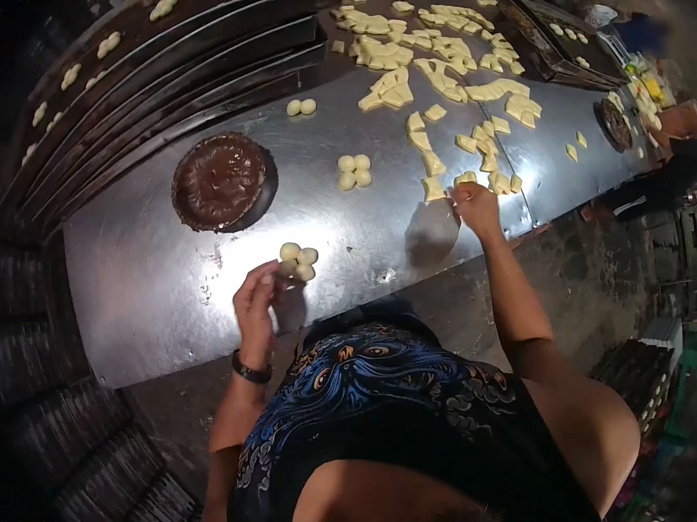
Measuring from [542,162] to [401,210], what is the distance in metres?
0.432

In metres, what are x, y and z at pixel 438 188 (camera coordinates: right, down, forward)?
(0.173, -0.142, 0.488)

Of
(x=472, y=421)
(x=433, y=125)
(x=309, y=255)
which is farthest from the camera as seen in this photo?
(x=433, y=125)

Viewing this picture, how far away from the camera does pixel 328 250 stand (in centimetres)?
47.9

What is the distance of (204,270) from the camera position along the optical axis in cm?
45.8

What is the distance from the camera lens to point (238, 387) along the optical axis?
31.7 cm

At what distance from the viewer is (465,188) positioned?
44.6 centimetres

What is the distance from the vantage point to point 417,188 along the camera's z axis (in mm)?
498

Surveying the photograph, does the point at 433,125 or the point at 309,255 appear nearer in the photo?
the point at 309,255

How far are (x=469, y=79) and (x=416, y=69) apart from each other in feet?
0.490

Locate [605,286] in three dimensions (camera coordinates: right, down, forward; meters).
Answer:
(1.916, 0.212, 1.309)

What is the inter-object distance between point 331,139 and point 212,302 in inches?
15.27

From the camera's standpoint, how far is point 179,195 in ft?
1.308

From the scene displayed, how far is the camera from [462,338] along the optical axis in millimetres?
1293

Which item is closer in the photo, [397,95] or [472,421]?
[472,421]

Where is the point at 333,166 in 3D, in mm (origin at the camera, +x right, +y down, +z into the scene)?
(-31, -181, 491)

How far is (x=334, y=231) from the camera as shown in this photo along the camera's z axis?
48.4cm

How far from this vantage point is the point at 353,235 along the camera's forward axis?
488 millimetres

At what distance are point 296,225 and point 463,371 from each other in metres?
0.374

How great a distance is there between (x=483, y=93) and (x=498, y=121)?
0.093 metres

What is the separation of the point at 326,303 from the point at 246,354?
18.6 centimetres

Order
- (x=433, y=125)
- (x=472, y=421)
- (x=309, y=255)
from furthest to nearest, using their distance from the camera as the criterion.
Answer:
(x=433, y=125)
(x=309, y=255)
(x=472, y=421)

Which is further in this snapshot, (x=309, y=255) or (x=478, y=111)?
(x=478, y=111)
